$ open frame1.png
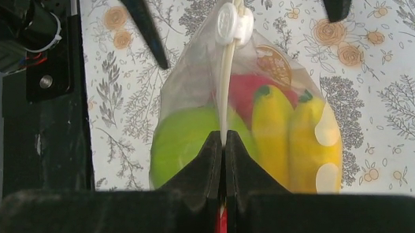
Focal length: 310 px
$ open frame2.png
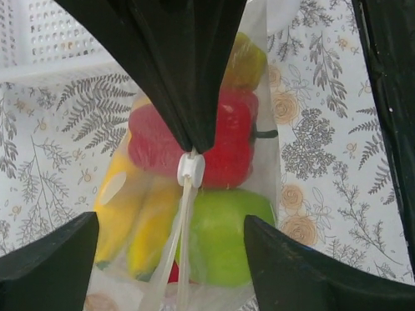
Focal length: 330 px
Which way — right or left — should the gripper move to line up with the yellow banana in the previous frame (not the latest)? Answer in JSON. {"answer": "right"}
